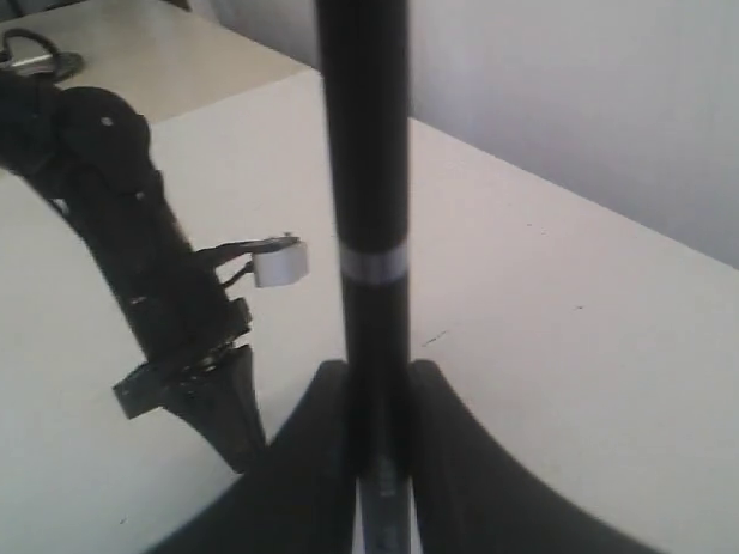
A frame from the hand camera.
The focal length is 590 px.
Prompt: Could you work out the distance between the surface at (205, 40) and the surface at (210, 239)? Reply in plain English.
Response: Approximately 0.908m.

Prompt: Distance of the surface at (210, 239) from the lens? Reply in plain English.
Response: 0.697m or so.

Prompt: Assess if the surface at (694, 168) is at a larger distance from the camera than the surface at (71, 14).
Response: No.

